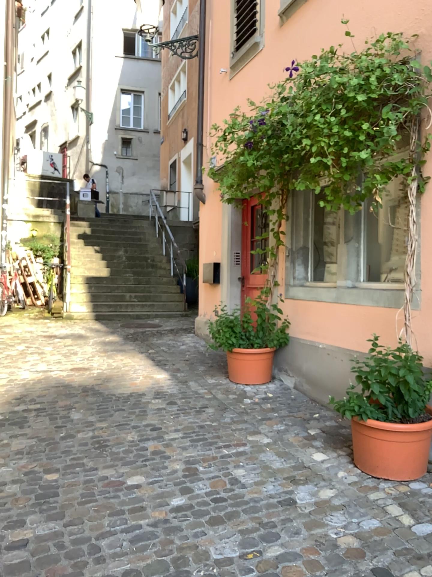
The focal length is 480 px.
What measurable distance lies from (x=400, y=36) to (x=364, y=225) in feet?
4.61

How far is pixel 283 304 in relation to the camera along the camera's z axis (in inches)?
192

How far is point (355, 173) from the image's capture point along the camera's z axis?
3453 mm

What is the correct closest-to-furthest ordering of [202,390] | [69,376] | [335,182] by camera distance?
[335,182] < [202,390] < [69,376]

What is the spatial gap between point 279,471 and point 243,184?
2688 mm

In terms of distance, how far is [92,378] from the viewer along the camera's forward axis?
4660 millimetres

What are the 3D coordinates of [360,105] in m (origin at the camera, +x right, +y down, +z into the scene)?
(0.94, -1.19, 3.18)

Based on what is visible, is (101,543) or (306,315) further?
(306,315)

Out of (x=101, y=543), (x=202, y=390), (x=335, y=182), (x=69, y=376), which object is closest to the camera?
(x=101, y=543)

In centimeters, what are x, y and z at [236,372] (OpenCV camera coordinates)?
(19, 81, 462)

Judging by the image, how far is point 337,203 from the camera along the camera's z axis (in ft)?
11.8

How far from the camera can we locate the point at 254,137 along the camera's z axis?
14.3ft

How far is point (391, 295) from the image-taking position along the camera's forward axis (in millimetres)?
3453

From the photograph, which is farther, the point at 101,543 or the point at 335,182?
the point at 335,182

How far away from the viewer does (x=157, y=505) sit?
2.50m

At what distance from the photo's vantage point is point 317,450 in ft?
10.4

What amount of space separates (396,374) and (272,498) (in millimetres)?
963

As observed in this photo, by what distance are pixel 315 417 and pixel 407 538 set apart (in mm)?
1532

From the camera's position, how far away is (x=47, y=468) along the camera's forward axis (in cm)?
286

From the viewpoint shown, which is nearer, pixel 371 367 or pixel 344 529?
pixel 344 529

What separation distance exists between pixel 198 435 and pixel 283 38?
3937 millimetres

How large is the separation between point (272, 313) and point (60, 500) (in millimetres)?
2645

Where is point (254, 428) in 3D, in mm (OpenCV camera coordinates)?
(274, 1036, 3543)
